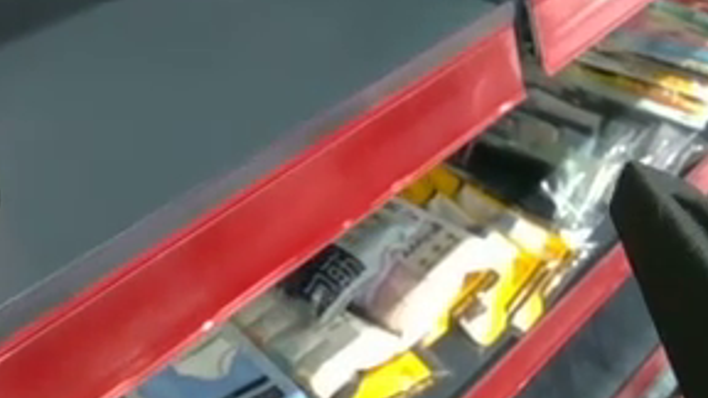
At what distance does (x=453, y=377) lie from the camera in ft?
2.408

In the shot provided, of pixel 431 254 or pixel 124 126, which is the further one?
pixel 431 254

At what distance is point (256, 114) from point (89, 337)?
0.362ft

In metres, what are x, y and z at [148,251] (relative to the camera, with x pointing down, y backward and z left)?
(0.018, -0.269, 0.070)

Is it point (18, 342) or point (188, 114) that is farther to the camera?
point (188, 114)

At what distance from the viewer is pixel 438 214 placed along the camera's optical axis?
2.647 feet

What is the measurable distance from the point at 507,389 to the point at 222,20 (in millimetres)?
512

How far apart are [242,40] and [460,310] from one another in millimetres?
460

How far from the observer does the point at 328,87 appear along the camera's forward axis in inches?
13.09

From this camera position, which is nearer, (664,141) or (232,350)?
(232,350)

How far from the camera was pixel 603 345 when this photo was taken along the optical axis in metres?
1.227

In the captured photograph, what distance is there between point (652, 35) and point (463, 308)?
559 mm

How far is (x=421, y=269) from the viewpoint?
0.737 metres

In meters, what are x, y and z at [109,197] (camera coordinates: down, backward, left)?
(0.000, -0.276, 0.086)

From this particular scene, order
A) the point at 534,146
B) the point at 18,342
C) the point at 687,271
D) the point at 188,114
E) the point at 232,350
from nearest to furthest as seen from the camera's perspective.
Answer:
the point at 687,271
the point at 18,342
the point at 188,114
the point at 232,350
the point at 534,146

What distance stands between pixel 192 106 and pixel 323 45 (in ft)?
0.235

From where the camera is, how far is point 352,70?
0.343 metres

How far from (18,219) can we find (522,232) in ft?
1.972

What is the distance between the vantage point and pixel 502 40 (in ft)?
1.295

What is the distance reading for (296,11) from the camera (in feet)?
1.253

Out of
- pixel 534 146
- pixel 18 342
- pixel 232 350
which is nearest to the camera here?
pixel 18 342

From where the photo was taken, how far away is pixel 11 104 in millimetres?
314

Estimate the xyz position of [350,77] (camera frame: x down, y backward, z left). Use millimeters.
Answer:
(-50, -340, 2)
